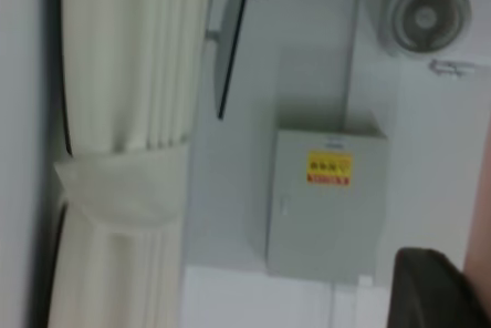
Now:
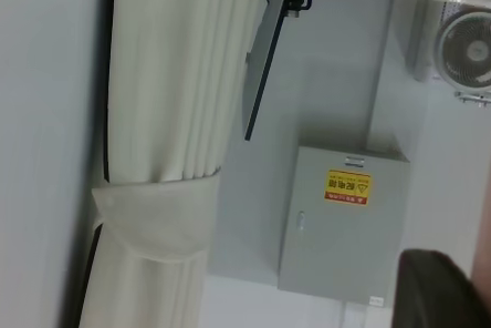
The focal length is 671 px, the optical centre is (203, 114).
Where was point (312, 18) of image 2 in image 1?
out of view
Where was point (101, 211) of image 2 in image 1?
[65, 186]
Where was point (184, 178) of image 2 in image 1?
[149, 146]
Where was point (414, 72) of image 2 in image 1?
[386, 47]
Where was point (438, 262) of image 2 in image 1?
on the gripper
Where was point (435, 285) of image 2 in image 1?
on the gripper
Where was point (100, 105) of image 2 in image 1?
[55, 75]
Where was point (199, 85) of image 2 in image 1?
[158, 47]
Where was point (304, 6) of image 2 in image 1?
out of view
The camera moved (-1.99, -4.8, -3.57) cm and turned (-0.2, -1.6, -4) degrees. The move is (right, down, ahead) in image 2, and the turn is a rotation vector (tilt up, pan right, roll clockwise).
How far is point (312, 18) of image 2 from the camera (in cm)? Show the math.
Same point in image 1: out of view, so can't triangulate
Estimated depth ≈ 265.5 cm
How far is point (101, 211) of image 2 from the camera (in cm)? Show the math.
Same point in image 1: (65, 186)
Lens distortion: small
Without the rotation = (65, 186) rotated by (0.2, 1.6, 4) degrees = (80, 174)
Parallax in y = 174 - 211 = -37 px
Pixels from centre = 174 - 114 = 60 px
Depth = (focal length * move down - pixels from centre * move ahead) / parallax = (671 * (-4.8) - 60 * (-3.57)) / (-37) = (-3220.8 - (-214.2)) / (-37) = -3006.6 / (-37) = 81.3 cm
